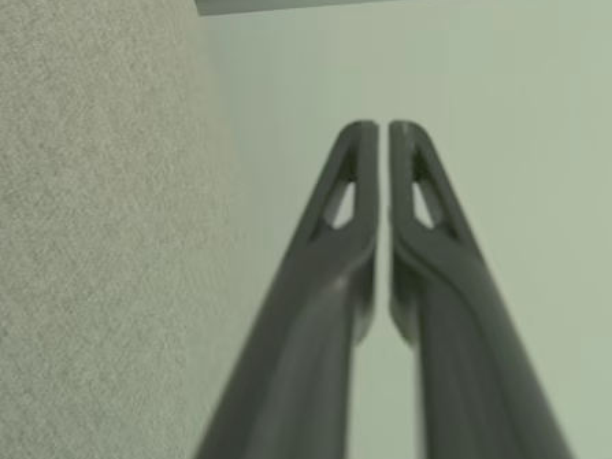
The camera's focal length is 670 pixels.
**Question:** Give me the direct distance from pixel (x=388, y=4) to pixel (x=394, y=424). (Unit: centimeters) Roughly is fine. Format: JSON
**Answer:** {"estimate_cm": 77}

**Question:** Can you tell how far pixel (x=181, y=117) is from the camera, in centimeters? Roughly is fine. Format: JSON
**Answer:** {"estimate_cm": 37}

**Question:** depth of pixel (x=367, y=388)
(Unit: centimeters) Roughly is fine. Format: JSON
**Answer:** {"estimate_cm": 117}

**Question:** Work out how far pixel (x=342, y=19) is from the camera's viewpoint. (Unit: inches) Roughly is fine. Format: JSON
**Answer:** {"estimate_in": 29}

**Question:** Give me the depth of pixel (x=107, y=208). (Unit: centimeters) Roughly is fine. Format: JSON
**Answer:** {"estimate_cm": 29}

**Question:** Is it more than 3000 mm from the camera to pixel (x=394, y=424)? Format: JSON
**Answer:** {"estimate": false}

